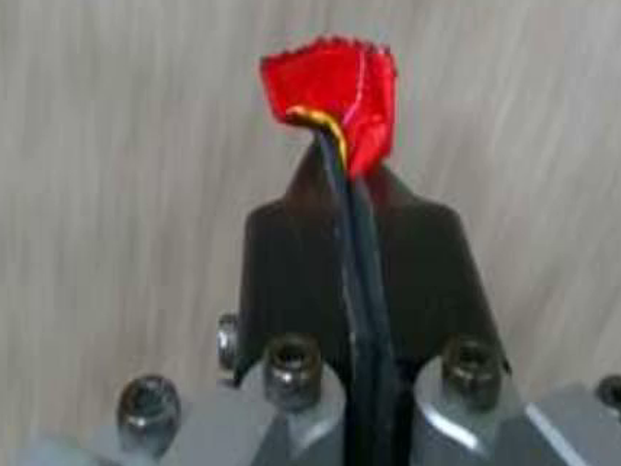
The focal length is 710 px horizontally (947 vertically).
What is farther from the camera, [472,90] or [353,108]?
[472,90]

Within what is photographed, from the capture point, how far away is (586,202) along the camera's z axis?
0.169 meters

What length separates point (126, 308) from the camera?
155 millimetres

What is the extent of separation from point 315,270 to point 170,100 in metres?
0.074

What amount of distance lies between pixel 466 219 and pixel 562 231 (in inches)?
0.89

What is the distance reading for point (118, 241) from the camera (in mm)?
160

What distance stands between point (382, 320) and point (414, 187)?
0.217 ft

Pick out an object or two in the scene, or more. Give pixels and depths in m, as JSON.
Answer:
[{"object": "red scrap", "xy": [334, 93], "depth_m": 0.133}]

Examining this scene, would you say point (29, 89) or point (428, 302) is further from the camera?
point (29, 89)

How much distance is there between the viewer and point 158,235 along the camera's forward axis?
16.1 centimetres

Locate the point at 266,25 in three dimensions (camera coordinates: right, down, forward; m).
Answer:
(-0.012, -0.040, 0.180)

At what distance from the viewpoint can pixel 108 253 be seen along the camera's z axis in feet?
0.521

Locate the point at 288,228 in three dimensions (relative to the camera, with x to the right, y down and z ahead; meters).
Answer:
(-0.004, 0.000, 0.120)

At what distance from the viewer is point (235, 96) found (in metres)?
0.173

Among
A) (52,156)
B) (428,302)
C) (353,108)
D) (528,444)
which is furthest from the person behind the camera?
(52,156)

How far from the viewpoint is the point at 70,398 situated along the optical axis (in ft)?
0.487

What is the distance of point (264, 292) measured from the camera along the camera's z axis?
0.361ft
